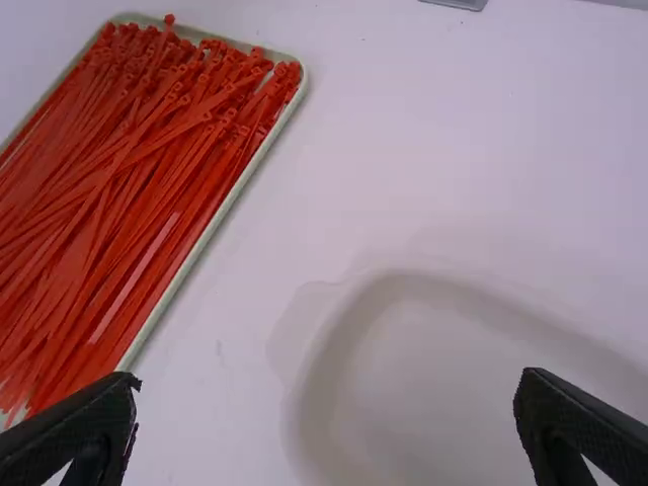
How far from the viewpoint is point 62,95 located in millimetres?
395

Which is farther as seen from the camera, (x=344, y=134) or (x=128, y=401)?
(x=344, y=134)

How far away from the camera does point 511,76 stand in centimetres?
30.9

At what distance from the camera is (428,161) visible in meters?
0.297

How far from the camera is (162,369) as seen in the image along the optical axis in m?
0.281

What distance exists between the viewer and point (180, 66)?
0.355 m

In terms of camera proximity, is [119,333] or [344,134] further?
[344,134]

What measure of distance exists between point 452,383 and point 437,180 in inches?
5.53

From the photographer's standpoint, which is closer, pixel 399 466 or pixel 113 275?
pixel 399 466

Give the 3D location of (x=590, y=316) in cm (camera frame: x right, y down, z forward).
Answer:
(15.9, 4.1, 23.6)

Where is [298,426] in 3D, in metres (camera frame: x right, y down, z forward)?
(-0.017, 0.112, 0.246)

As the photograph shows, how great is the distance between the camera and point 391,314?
25.4 centimetres

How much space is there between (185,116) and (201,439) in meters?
0.251

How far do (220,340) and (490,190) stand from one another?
0.217 meters

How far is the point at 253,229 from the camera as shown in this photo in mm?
307

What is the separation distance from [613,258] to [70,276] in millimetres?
384

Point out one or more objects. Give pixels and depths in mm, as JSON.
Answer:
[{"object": "shallow white dish", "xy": [313, 293], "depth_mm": 278}]

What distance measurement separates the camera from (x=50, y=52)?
444 mm
